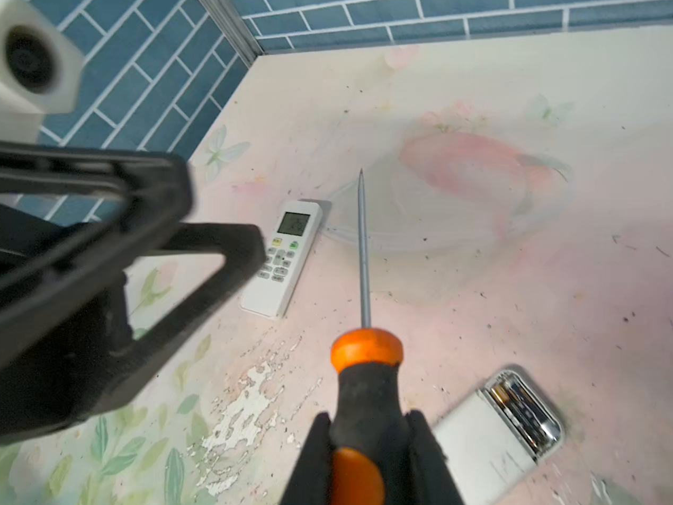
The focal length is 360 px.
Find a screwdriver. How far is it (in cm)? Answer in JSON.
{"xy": [368, 432], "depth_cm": 7.1}
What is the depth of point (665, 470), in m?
0.220
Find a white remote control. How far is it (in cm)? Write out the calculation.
Pixel: (269, 288)
Edge pixels: (259, 313), (304, 201)
Span in the image = √((304 − 259)² + (313 − 201)²) = 121 px
Actual span ≈ 12.8 cm
Distance from the camera = focal length × actual span ÷ span in the image = 360 × 12.8 ÷ 121 = 38.1 cm
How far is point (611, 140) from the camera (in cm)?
33.6
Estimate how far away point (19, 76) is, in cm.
11.0
